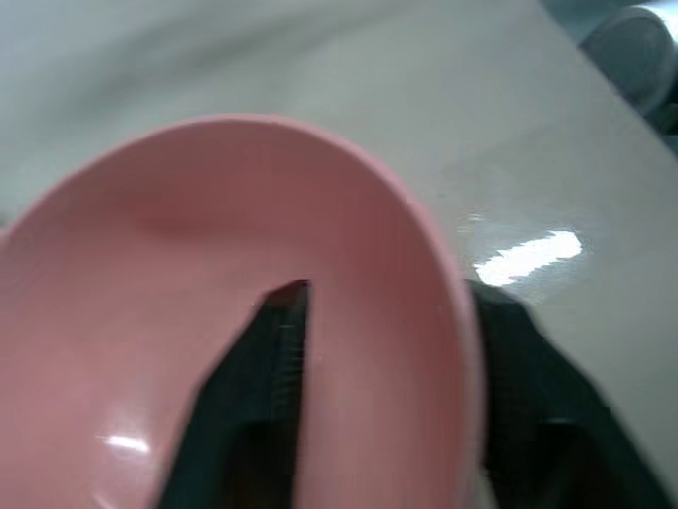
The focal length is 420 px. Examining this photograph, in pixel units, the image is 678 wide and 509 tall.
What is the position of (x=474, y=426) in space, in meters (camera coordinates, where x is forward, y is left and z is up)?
(0.069, -0.022, -0.028)

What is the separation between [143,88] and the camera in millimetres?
212

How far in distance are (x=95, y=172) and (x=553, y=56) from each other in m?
0.166

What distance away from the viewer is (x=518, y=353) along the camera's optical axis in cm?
6.7

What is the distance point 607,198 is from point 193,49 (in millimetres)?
203

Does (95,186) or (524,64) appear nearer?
(95,186)

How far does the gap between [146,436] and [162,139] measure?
0.308 feet

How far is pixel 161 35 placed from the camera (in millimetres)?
227

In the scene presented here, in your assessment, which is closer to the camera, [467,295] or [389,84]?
[467,295]

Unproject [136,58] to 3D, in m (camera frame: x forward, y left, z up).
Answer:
(0.224, 0.110, 0.108)

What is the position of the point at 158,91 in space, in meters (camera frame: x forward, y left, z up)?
(0.209, 0.091, 0.084)

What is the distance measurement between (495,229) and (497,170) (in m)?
0.023

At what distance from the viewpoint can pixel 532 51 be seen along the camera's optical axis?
0.161 m

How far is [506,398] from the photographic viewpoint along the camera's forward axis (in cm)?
6.5

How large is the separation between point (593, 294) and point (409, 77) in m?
0.109

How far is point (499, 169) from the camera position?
0.473 ft

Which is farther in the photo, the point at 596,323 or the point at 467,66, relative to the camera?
the point at 467,66

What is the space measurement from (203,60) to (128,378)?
157 mm

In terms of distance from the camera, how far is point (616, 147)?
0.137 m

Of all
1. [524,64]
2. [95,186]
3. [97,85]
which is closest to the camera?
[95,186]

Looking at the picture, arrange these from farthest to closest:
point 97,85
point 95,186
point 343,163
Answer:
point 97,85 > point 95,186 > point 343,163

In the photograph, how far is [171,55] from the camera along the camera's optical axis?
217mm

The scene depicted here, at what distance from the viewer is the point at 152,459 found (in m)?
0.132
